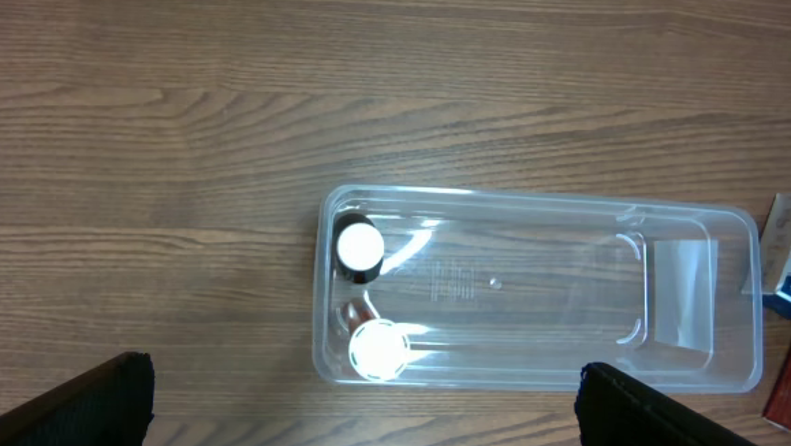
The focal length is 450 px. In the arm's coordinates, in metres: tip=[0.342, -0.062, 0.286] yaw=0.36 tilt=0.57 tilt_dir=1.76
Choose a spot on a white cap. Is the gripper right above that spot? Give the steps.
White cap: pixel (379, 341)
Where the gripper would land: (326, 297)
Gap right in the image: about 0.025 m
Gap up in the image: about -0.016 m
Image right, in the arm's axes = (cos(yaw), sin(yaw)) = (cos(0.36), sin(0.36)) = (0.936, 0.352)
Image up, in the arm's axes = (-sin(yaw), cos(yaw)) = (-0.352, 0.936)
Move = gap right * image right + gap up * image up = 0.025 * (0.936, 0.352) + (-0.016) * (-0.352, 0.936) = (0.029, -0.006) m
New position = tip + move = (0.342, -0.062) + (0.029, -0.006) = (0.371, -0.068) m
Distance to move = sqrt(0.029^2 + (-0.006)^2) = 0.030 m
Lined up (within 0.02 m)? 0.030 >= 0.02, so no
